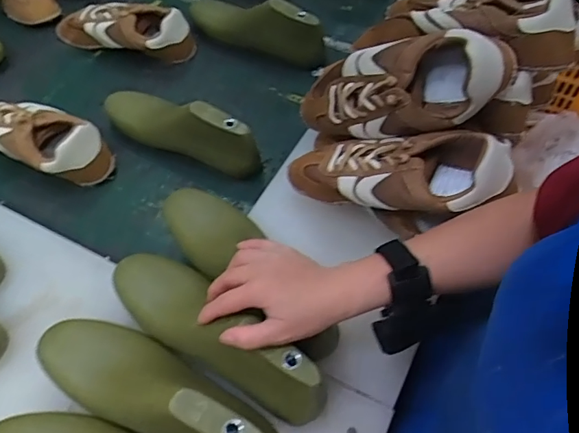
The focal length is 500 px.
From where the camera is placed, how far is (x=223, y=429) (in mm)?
398

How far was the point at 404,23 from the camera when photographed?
572mm

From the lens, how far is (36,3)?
89.4 centimetres

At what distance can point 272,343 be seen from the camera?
1.372ft

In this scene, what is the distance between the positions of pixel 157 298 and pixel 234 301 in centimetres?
10.5

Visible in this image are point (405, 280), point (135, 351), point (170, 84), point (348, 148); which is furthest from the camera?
point (170, 84)

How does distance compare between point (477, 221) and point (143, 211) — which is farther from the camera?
point (143, 211)

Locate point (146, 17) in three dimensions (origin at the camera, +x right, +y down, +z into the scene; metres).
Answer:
(-0.243, -0.339, 0.847)

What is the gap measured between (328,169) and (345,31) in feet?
1.48

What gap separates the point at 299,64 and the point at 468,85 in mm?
454

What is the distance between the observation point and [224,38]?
87.4 cm

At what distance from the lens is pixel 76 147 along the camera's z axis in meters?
0.66

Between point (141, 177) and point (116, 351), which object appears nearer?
point (116, 351)

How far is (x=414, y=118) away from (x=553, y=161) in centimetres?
63.5

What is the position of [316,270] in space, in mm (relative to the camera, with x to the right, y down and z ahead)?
(24, 49, 443)

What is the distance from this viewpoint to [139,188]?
0.69 metres

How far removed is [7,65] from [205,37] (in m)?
0.35

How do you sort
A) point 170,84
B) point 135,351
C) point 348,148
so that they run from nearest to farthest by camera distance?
point 135,351 < point 348,148 < point 170,84

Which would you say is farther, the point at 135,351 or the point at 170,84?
the point at 170,84

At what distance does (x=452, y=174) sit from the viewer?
0.55m

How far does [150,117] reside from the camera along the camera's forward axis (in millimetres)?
698

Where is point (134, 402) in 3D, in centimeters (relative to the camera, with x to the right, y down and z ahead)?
(-13.4, 16.1, 43.0)

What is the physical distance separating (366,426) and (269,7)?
0.62 meters
